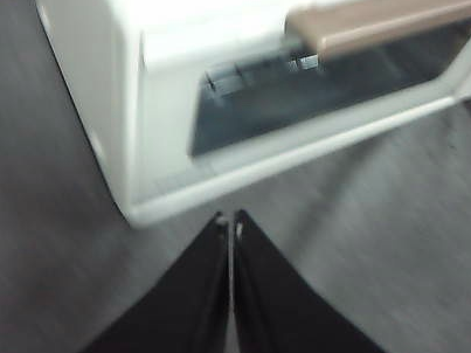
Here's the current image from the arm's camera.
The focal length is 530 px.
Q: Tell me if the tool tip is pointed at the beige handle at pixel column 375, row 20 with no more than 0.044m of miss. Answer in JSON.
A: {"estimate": false}
